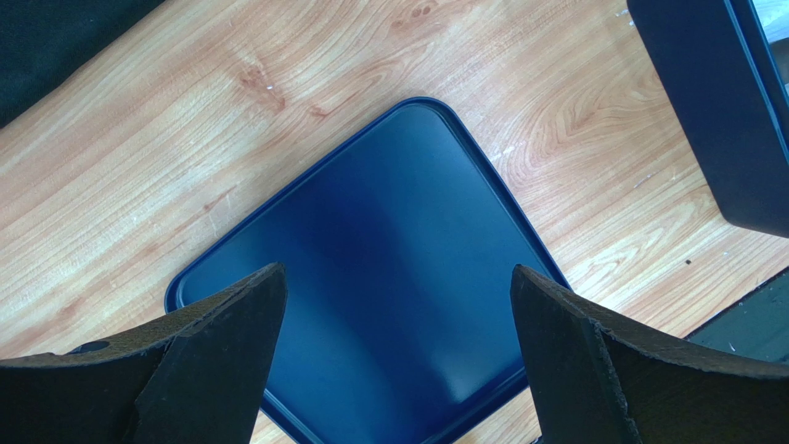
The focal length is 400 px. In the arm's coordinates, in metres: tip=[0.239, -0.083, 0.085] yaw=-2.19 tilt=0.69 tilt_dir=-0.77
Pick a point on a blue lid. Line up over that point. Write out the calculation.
Blue lid: at (389, 232)
Spot straight below the gripper: (381, 232)
Error right in the image ~ 0.005 m
Error up in the image ~ 0.000 m
Image right, in the arm's axes = (cos(yaw), sin(yaw)) = (cos(-2.19), sin(-2.19)) = (-0.580, -0.814)
Image up, in the arm's axes = (-sin(yaw), cos(yaw)) = (0.814, -0.580)
Move = error right * image right + error up * image up = 0.005 * (-0.580, -0.814) + 0.000 * (0.814, -0.580) = (-0.003, -0.004) m
Target = tip + move = (0.239, -0.083) + (-0.003, -0.004) = (0.236, -0.087) m
Distance to move = sqrt((-0.003)**2 + (-0.004)**2) = 0.005 m
Lined up before moving (within 0.02 m)? 0.005 < 0.02, so yes
